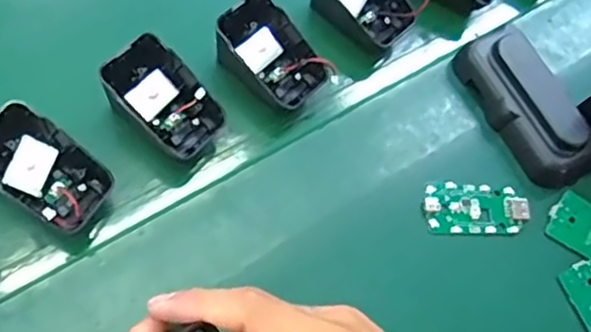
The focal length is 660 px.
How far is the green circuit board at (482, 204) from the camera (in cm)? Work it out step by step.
Edge pixels: (421, 207), (529, 207)
True span ≈ 6.5 cm
Span in pixels = 529 - 421 = 108 px
Depth = focal length * true span / span in pixels = 660 * 6.5 / 108 = 39.7 cm
